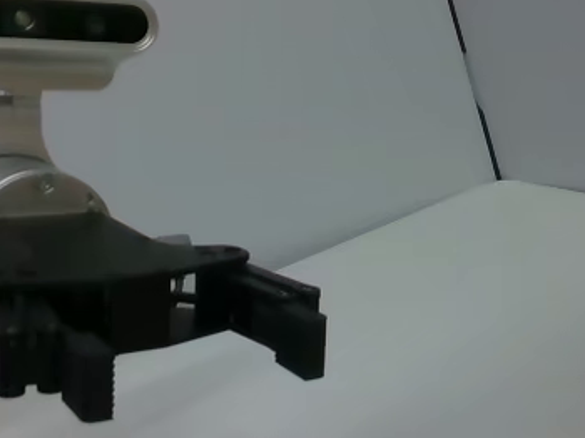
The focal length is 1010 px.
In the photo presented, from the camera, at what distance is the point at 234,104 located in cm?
87.4

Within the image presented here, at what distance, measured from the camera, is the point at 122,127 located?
0.849 meters

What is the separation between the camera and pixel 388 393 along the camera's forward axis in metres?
0.591

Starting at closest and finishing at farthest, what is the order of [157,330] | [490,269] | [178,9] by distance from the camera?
[157,330]
[490,269]
[178,9]

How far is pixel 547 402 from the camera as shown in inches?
20.58

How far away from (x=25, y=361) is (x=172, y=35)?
569 millimetres

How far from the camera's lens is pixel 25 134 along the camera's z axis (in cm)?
42.5

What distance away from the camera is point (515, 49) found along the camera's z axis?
33.68 inches

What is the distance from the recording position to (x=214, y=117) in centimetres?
87.0

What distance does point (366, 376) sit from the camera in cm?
62.1

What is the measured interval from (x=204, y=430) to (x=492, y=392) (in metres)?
0.180

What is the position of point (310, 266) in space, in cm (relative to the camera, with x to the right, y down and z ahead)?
(1.5, 4.1, 87.0)

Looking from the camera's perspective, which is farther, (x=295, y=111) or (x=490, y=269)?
(x=295, y=111)

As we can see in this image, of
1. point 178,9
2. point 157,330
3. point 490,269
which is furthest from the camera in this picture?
point 178,9

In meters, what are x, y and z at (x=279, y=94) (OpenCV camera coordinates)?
(-0.011, -0.109, 0.884)

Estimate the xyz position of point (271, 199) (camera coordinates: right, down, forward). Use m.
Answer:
(-0.019, -0.017, 0.898)

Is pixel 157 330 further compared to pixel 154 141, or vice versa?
pixel 154 141

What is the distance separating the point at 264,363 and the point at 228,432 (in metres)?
0.091

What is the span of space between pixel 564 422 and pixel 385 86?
0.473m

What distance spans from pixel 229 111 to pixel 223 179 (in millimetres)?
60

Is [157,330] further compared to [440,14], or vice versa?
[440,14]

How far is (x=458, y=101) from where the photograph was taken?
93.7 cm

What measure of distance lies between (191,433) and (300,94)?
36.5 centimetres
